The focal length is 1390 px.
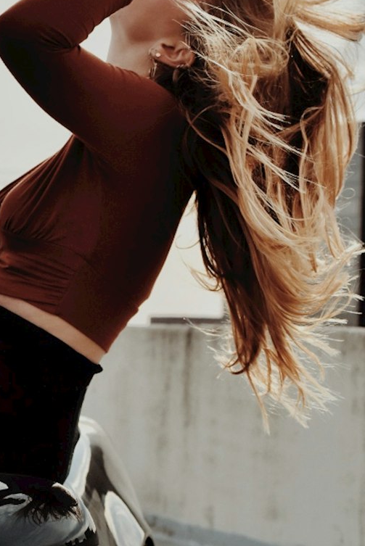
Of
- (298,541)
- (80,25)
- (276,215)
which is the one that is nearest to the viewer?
(80,25)

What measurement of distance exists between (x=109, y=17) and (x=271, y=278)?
635 millimetres

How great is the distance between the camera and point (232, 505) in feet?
32.2

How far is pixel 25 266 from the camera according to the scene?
2581 millimetres

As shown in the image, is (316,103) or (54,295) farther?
(316,103)

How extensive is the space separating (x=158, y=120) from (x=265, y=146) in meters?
0.35

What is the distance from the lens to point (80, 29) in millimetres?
2497

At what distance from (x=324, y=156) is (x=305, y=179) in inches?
4.0

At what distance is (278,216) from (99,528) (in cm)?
91

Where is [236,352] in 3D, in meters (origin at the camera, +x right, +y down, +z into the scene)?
(0.12, 0.18, 3.11)

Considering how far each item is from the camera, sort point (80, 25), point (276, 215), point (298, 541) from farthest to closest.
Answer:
1. point (298, 541)
2. point (276, 215)
3. point (80, 25)

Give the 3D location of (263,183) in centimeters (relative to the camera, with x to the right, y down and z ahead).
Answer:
(17, -19, 294)

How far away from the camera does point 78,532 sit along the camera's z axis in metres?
2.08

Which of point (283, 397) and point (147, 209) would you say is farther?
point (283, 397)

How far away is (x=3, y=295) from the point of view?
2.55 metres

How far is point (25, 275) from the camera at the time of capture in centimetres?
258

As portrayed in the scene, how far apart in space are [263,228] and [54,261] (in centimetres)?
46

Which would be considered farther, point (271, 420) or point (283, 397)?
point (271, 420)

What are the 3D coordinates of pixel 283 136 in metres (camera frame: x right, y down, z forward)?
(0.22, -0.29, 2.99)

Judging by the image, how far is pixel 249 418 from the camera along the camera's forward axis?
9717mm

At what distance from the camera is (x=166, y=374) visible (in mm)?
10882

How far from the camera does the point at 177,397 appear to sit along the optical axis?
10.7m

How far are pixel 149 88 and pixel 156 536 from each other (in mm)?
8340
